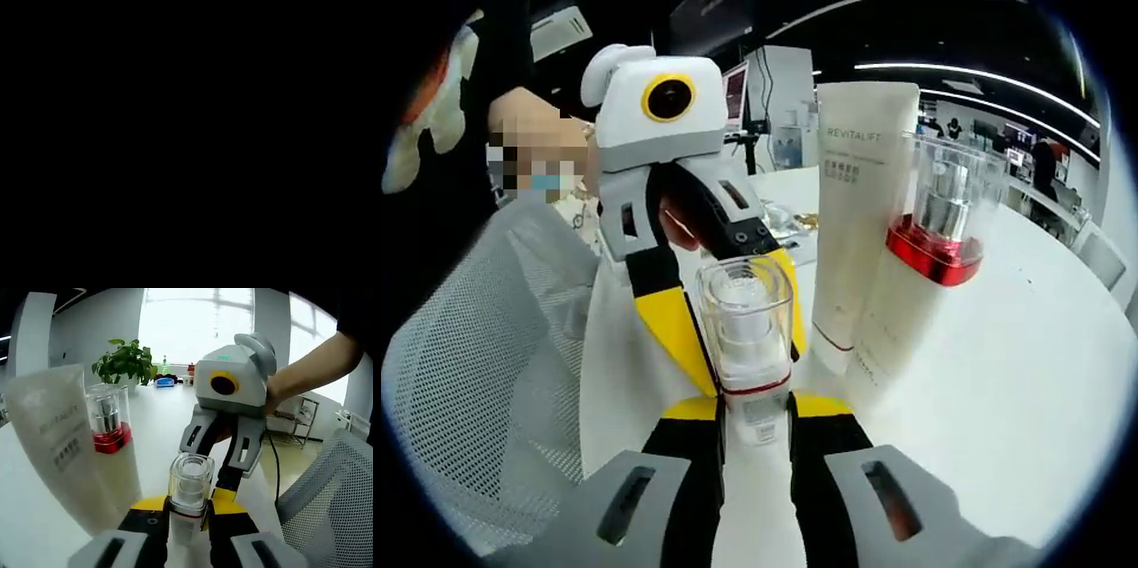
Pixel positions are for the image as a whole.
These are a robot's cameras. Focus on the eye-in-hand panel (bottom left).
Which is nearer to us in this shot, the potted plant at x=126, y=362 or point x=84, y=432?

Point x=84, y=432.

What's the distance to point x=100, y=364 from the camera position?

27.2 inches.

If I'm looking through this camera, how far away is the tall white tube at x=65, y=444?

2.4 inches.

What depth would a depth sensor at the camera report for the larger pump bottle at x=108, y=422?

4.2 inches.

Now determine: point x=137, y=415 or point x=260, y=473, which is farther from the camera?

Point x=137, y=415.

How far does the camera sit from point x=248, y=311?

66.5 inches.

